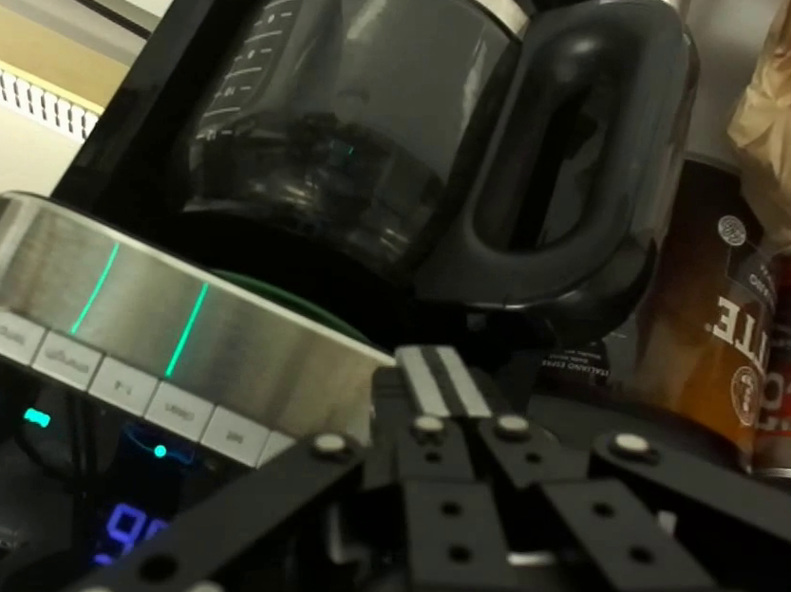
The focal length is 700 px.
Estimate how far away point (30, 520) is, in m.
0.17
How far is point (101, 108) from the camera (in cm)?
60.4
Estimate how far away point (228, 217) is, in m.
0.24
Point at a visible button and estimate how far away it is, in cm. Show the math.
Pixel: (125, 389)
Edges: (96, 373), (150, 399)
Apparent size = sqrt((150 - 96)^2 + (399 - 373)^2) = 60 px
Actual size ≈ 1.6 cm
Distance from the camera = focal length * actual size / apparent size = 700 * 1.6 / 60 = 18.7 cm
